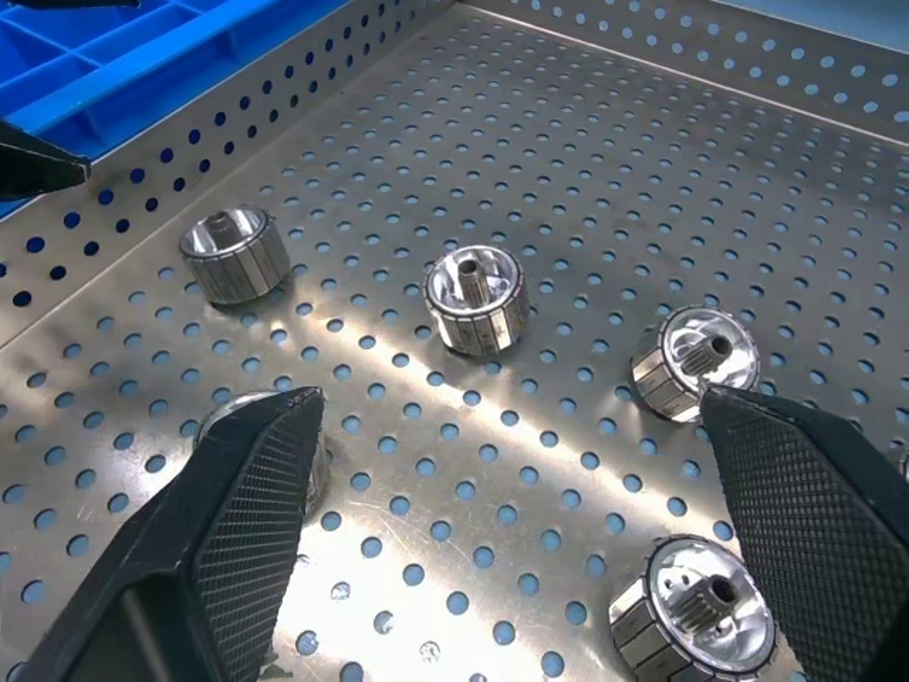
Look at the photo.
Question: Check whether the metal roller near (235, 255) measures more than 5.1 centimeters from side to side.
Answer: No.

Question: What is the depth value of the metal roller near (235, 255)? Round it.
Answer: 22 centimeters.

